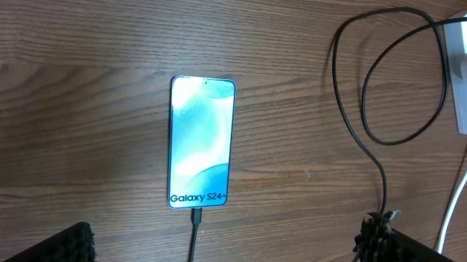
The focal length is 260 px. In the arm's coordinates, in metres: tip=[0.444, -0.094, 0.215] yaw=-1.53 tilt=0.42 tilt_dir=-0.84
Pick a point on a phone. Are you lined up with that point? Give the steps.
Phone: at (201, 95)
Where the gripper would land: (156, 138)
Gap right in the image ≈ 0.051 m
Gap up in the image ≈ 0.048 m
Image right, in the arm's axes = (cos(yaw), sin(yaw)) = (cos(-1.53), sin(-1.53)) = (0.041, -0.999)
Image up, in the arm's axes = (-sin(yaw), cos(yaw)) = (0.999, 0.041)
Move = gap right × image right + gap up × image up = 0.051 × (0.041, -0.999) + 0.048 × (0.999, 0.041) = (0.050, -0.049) m
Target = tip + move = (0.444, -0.094) + (0.050, -0.049) = (0.494, -0.143) m
Length of the move = √(0.050² + (-0.049)²) = 0.070 m
Lined up (within 0.02 m)? 0.070 ≥ 0.02, so no
